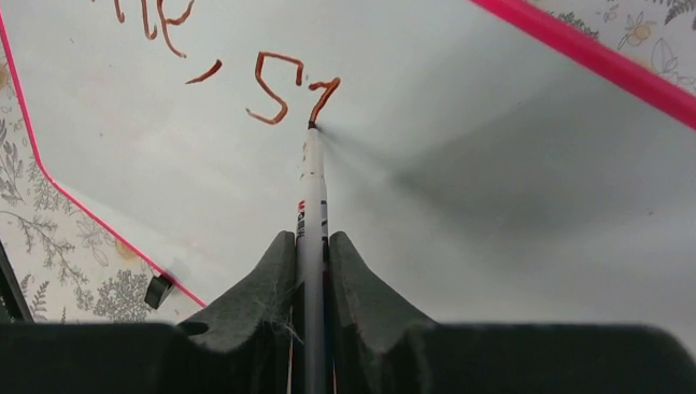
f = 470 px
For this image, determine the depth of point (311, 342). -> 4.0 in
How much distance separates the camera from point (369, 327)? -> 3.0 in
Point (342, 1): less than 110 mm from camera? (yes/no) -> No
